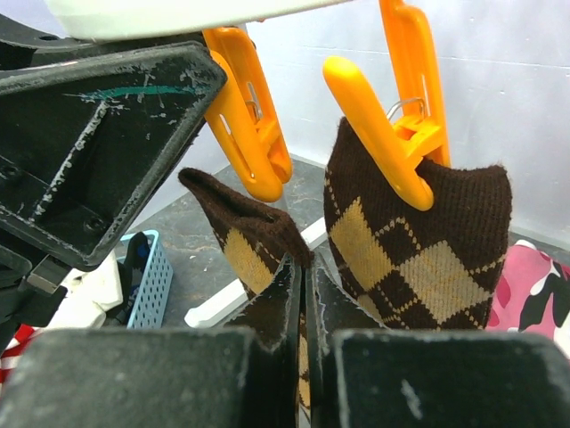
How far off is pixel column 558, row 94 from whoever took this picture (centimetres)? 44.2 cm.
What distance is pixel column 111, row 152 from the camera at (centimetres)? 12.0 cm.
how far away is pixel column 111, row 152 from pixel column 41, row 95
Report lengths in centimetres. 2.3 cm.
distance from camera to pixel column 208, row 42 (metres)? 0.116 m.
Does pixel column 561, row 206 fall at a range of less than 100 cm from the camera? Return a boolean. True
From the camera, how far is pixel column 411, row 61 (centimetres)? 10.4 cm.
